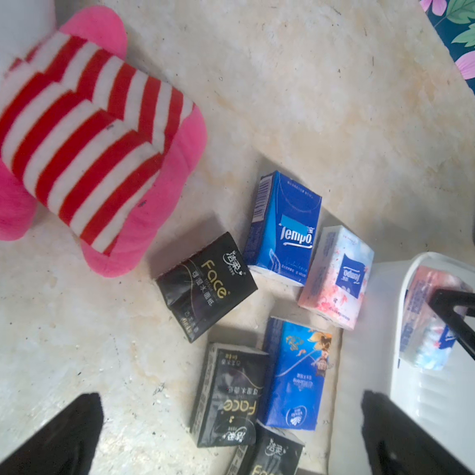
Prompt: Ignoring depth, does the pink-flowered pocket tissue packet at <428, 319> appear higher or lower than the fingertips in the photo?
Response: The pink-flowered pocket tissue packet at <428, 319> is higher in the photo.

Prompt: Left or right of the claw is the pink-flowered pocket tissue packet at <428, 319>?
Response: In the photo, the pink-flowered pocket tissue packet at <428, 319> is found to the right of the gripper.

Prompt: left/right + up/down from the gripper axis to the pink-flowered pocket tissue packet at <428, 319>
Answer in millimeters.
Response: To center the pink-flowered pocket tissue packet at <428, 319> on the tool axis, the gripper moves 163 mm right and 67 mm down.

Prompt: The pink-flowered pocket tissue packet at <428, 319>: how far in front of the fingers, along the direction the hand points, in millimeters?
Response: Along the gripper's pointing direction, the pink-flowered pocket tissue packet at <428, 319> lies ahead of the fingertips by 123 mm.

